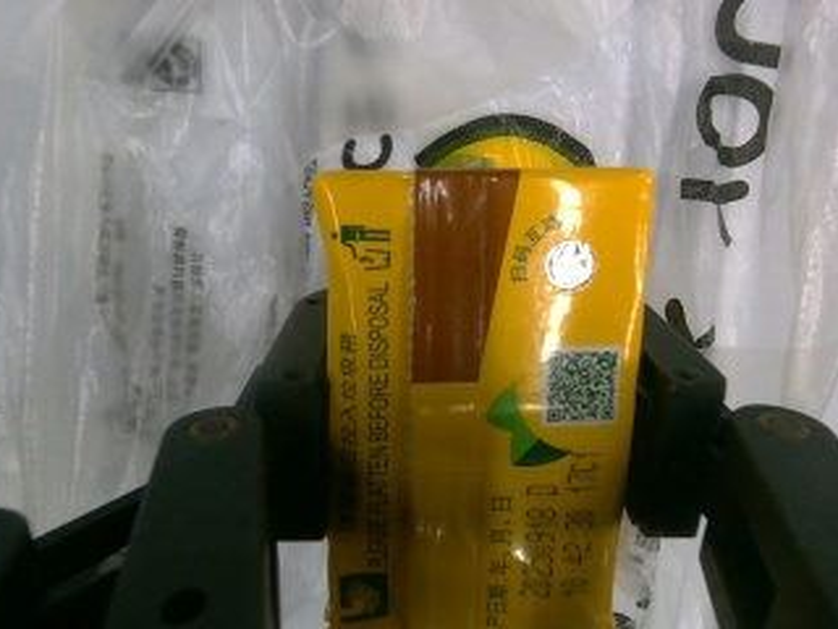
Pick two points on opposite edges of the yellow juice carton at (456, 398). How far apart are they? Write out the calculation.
Actual span ≈ 4.0 cm
Edge pixels: (331, 398), (635, 398)
Span in pixels = 635 − 331 = 304 px
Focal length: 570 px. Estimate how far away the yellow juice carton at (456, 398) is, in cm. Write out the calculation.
Distance = focal length × actual span ÷ span in pixels = 570 × 4.0 ÷ 304 = 7.5 cm
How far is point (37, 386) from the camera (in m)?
0.17
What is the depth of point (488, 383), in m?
0.07
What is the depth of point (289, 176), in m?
0.17
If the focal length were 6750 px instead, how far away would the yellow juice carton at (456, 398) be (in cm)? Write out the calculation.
Distance = focal length × actual span ÷ span in pixels = 6750 × 4.0 ÷ 304 = 88.8 cm
